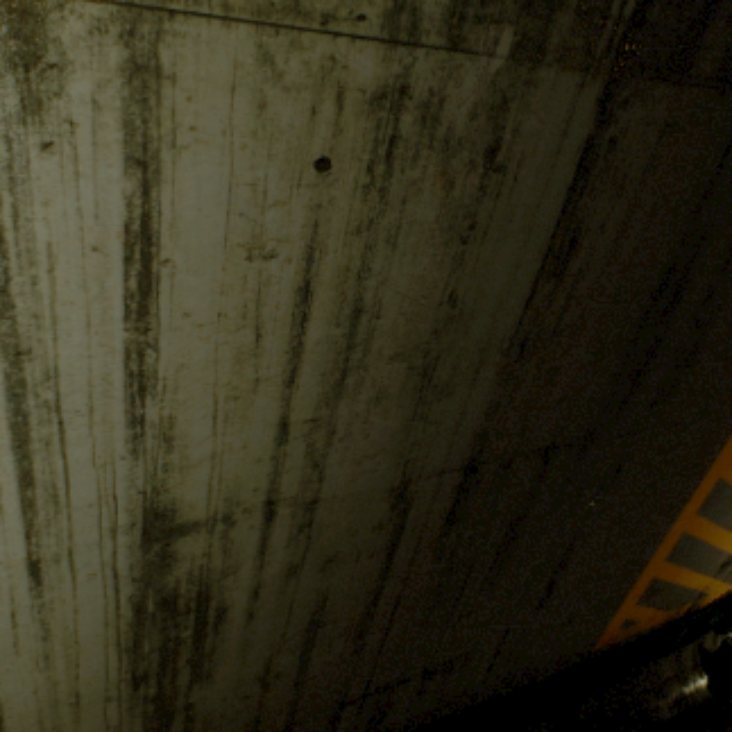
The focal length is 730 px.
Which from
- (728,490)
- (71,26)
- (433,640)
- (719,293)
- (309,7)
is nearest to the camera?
(71,26)

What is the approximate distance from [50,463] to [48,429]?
0.13 m

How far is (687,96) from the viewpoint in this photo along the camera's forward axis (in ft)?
7.40

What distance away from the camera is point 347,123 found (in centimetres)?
185

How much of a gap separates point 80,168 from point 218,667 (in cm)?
226

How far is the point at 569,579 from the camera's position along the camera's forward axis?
418cm

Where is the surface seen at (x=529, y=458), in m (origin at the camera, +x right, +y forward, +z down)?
(0.73, 3.17, 0.42)

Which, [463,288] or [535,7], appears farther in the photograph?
[463,288]

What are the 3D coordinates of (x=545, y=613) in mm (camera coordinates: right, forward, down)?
(1107, 4328, 1524)

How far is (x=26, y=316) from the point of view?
1816 millimetres

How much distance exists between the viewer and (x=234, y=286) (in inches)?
78.8

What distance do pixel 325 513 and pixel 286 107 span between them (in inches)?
61.4

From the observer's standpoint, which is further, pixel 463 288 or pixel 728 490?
pixel 728 490

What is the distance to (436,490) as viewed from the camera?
3.01 m

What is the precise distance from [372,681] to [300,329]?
2.48m

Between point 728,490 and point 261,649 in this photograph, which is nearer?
point 261,649

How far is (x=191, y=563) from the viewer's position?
104 inches

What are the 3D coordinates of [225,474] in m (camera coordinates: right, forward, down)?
(-0.46, 2.43, 0.36)

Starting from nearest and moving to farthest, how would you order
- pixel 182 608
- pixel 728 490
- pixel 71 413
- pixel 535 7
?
1. pixel 535 7
2. pixel 71 413
3. pixel 182 608
4. pixel 728 490

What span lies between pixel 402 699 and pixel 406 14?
3705 mm

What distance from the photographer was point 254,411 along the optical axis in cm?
231

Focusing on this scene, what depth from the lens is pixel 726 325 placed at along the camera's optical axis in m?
3.19

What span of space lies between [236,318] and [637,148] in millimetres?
1384
